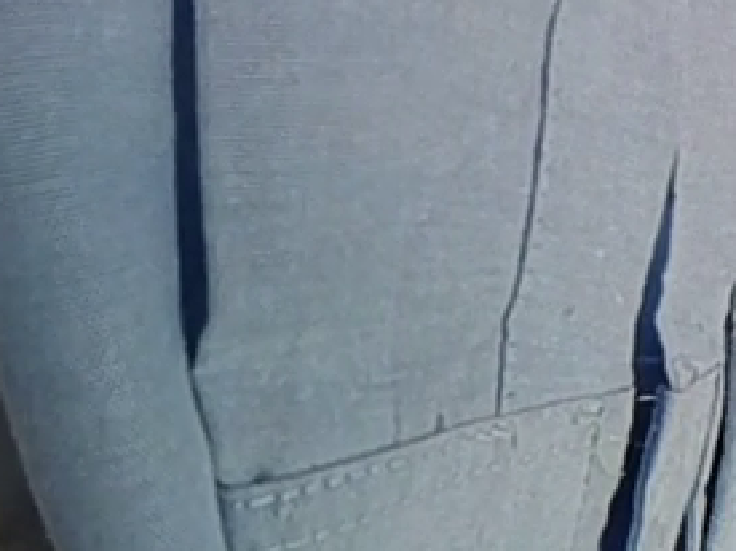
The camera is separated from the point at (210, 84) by 8 cm.
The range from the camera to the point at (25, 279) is 7 cm.
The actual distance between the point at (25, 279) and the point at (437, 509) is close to 7 cm.
